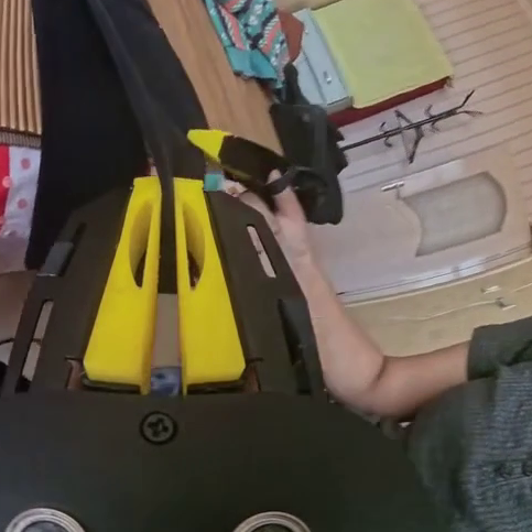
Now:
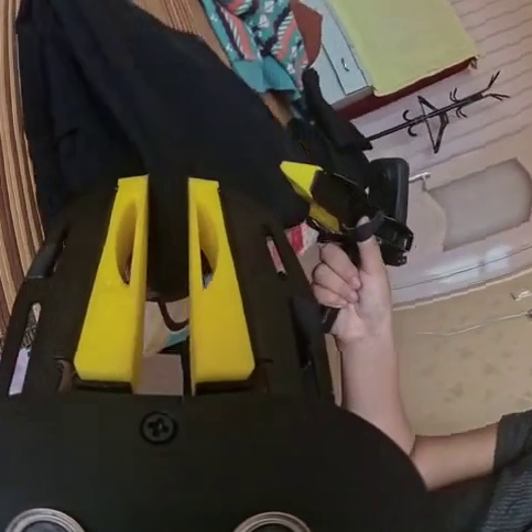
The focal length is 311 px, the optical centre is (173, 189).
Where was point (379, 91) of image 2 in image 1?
[358, 104]
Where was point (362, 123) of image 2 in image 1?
[342, 134]
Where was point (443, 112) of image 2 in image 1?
[418, 126]
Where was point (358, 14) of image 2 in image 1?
[342, 33]
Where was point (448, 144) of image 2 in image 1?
[423, 156]
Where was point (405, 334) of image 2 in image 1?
[378, 323]
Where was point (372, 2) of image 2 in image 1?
[356, 22]
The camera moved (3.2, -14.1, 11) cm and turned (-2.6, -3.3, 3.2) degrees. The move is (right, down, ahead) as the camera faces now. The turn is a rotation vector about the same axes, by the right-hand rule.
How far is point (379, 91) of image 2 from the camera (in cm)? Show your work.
Match in image 1: (358, 104)
Lens distortion: too large to triangulate
Depth ≈ 187.6 cm
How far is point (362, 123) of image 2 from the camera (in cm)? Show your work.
Match in image 1: (342, 134)
Lens distortion: too large to triangulate
Depth ≈ 225.7 cm
